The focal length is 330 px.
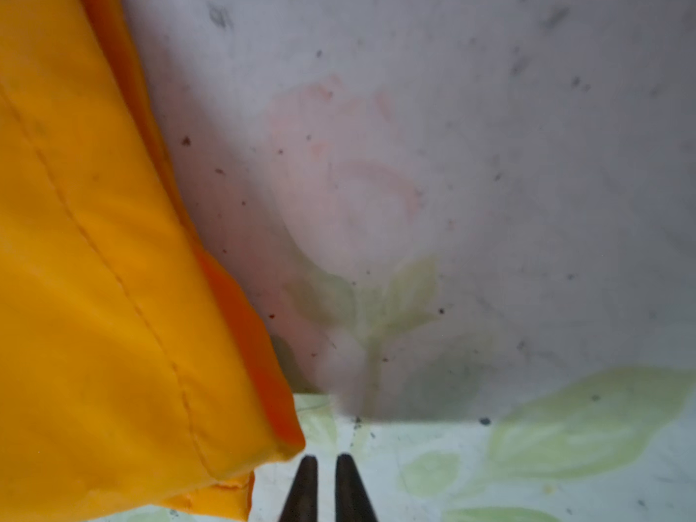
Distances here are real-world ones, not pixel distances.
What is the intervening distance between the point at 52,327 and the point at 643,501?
6.52 inches

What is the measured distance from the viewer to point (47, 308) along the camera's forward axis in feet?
0.251

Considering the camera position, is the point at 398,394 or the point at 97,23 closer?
the point at 97,23

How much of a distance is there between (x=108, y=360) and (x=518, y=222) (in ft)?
0.335

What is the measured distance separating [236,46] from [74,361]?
81 mm

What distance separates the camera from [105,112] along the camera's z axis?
69 mm

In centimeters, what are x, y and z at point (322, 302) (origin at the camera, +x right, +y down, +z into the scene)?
(-0.7, 1.1, 8.9)

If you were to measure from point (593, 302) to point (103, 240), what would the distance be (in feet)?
0.366

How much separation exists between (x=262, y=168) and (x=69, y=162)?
42mm

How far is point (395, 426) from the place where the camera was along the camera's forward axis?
0.333 feet

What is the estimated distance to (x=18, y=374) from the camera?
0.081 m

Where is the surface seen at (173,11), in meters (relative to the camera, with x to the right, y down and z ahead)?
(-0.036, -0.048, 0.069)

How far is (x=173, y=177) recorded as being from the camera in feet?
0.262

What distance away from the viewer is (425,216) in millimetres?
76

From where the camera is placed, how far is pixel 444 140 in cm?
7.0

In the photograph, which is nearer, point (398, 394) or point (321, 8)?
point (321, 8)

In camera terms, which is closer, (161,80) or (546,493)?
(161,80)

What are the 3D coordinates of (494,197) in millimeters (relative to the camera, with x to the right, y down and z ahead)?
(30, -12, 72)

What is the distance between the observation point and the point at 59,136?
69mm

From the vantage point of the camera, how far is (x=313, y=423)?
108 mm

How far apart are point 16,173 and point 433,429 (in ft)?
0.404
